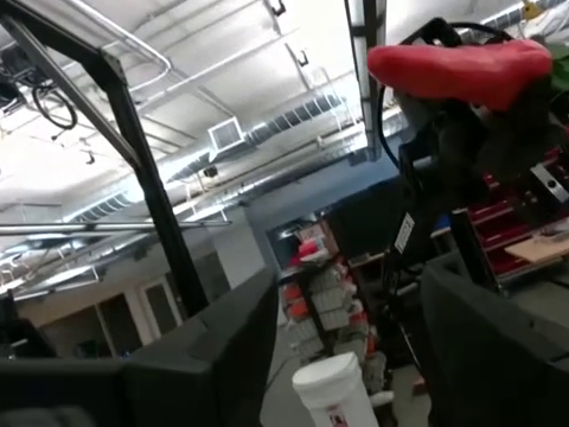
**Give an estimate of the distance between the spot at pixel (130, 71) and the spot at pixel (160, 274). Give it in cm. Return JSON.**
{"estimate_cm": 302.4}

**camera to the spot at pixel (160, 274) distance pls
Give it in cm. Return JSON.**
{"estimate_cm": 534.2}

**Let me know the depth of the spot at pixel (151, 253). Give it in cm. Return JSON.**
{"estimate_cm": 541.6}

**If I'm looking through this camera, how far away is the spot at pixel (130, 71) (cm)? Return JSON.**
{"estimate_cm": 307.2}

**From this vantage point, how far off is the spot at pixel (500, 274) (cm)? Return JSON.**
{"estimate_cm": 387.4}

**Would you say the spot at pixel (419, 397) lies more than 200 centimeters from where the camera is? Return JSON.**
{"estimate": true}

